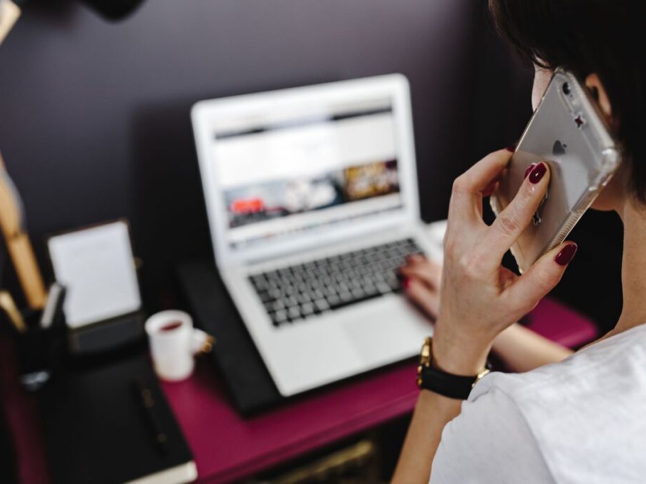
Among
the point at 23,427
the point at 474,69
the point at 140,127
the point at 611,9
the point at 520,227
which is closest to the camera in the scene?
the point at 611,9

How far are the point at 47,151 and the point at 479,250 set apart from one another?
804 mm

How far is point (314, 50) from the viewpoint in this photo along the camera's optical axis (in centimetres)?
121

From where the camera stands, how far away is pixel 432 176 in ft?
4.62

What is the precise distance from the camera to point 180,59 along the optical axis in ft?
3.60

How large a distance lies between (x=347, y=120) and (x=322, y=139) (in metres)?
0.06

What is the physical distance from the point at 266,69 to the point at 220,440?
2.25 feet

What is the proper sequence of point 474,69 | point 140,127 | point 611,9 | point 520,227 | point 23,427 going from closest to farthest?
point 611,9 < point 520,227 < point 23,427 < point 140,127 < point 474,69

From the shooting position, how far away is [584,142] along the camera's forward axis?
1.49ft

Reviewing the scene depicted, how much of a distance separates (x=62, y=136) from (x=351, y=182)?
0.52 metres

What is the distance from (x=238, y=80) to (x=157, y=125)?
17cm

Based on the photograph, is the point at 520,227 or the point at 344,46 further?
the point at 344,46

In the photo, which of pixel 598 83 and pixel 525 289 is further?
pixel 525 289

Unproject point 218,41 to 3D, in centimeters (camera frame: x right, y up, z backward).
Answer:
(-19, 36, -112)

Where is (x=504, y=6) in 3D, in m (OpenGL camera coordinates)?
(0.14, 0.18, -0.48)

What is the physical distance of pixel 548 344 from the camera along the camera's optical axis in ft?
2.73

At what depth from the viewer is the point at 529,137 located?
1.86ft

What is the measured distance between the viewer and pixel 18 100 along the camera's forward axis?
1007mm

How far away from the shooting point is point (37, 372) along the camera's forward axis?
3.06 ft

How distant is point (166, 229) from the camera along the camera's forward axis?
121 cm

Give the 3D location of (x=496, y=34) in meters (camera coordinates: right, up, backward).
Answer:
(0.16, 0.19, -0.55)

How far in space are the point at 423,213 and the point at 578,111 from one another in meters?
0.98

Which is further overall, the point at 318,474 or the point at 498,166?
the point at 318,474
